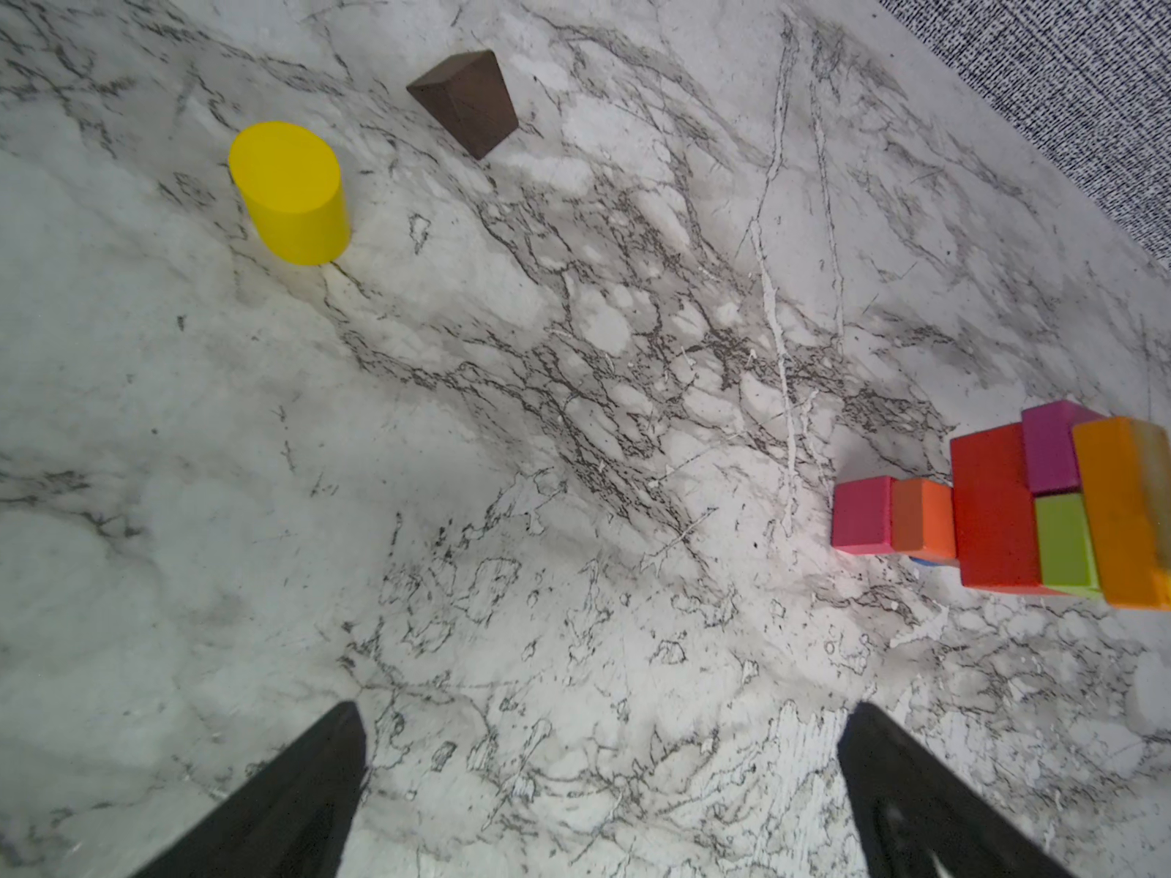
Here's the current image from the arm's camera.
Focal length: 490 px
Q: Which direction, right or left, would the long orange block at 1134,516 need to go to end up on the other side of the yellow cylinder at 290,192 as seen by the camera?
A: left
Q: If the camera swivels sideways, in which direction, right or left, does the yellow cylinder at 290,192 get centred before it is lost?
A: left
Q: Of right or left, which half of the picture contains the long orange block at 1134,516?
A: right
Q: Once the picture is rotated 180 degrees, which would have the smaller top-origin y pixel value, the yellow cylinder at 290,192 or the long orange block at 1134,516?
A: the long orange block
